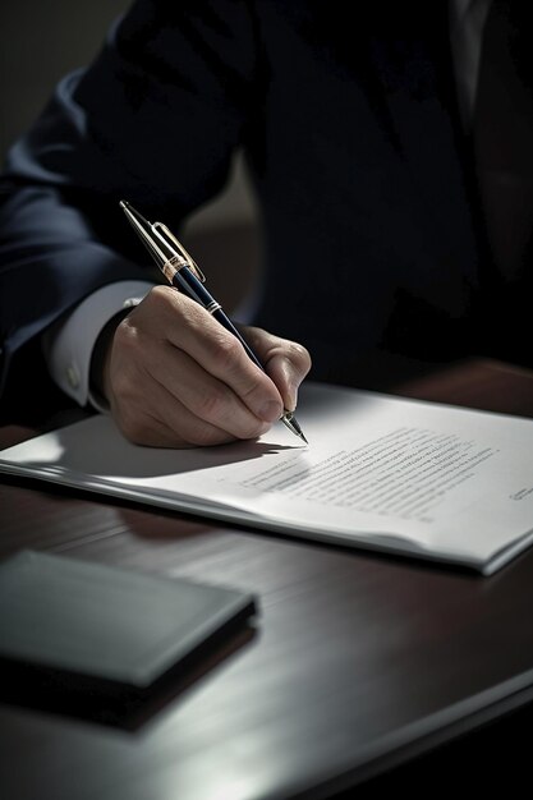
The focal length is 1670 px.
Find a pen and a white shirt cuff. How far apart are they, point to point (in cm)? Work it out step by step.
Pen: at (189, 283), depth ≈ 75.6 cm
White shirt cuff: at (84, 336), depth ≈ 82.9 cm
Gap across the image ≈ 6.0 cm
Depth gap = 82.9 - 75.6 = 7.3 cm
Total distance = √(gap across the image² + depth gap²) = √(6.0² + 7.3²) = 9.4 cm
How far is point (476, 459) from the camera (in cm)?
70.5
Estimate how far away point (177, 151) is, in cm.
102.6
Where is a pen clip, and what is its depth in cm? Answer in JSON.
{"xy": [178, 248], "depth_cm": 77.3}
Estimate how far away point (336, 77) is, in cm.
100.5
